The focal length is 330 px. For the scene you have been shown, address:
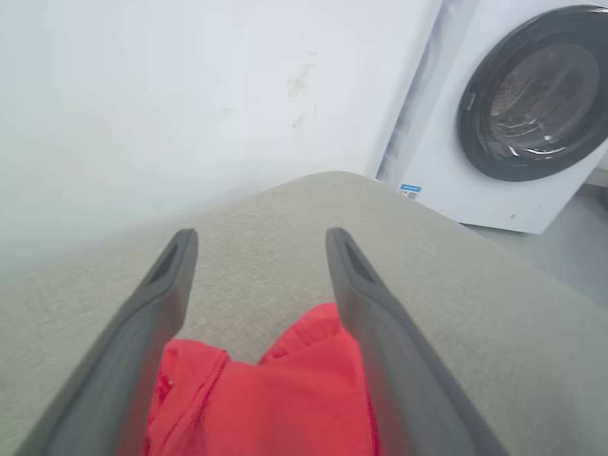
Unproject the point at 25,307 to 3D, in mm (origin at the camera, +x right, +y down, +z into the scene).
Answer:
(-225, 65, 241)

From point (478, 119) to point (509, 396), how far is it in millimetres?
817

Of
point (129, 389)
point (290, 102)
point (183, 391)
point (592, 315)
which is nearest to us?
point (129, 389)

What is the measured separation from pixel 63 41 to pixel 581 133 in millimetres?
1224

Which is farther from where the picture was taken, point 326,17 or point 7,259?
point 326,17

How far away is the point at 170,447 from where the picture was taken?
15.0cm

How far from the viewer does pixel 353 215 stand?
0.480m

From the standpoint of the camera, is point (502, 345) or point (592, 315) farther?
point (592, 315)

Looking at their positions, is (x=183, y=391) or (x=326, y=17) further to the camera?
(x=326, y=17)

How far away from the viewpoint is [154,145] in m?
0.476

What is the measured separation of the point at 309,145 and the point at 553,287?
1.666 feet

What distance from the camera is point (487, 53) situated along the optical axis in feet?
2.665

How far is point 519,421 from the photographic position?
0.280 meters

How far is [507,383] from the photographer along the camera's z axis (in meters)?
0.310

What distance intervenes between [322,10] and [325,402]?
0.630m

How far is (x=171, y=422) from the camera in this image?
0.158 m

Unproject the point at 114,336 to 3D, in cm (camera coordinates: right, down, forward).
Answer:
(-4.1, 2.3, 6.7)

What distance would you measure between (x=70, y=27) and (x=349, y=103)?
0.576 m

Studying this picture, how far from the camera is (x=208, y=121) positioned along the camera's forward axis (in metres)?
0.523

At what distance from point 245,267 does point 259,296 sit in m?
0.043

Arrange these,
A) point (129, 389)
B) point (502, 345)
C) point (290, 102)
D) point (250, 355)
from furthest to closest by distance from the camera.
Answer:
point (290, 102) > point (502, 345) > point (250, 355) > point (129, 389)

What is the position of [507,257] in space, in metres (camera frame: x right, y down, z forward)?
(0.298, 0.043, 0.502)

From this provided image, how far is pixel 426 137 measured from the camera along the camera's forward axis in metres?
1.017
